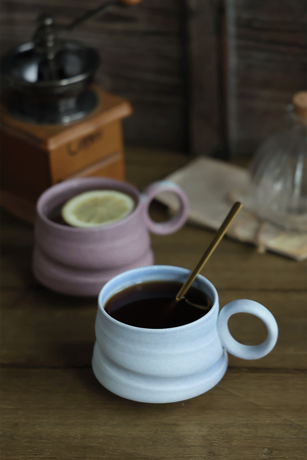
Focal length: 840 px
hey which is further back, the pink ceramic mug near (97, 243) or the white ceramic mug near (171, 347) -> Of the two, the pink ceramic mug near (97, 243) and the white ceramic mug near (171, 347), the farther is the pink ceramic mug.
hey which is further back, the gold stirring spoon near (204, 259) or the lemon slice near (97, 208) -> Of the two, the gold stirring spoon near (204, 259) and the lemon slice near (97, 208), the farther is the lemon slice.
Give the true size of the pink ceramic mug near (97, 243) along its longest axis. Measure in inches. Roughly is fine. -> The actual length of the pink ceramic mug near (97, 243) is close to 5 inches.
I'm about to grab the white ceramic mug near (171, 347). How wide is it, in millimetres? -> The real-world width of the white ceramic mug near (171, 347) is close to 123 millimetres.
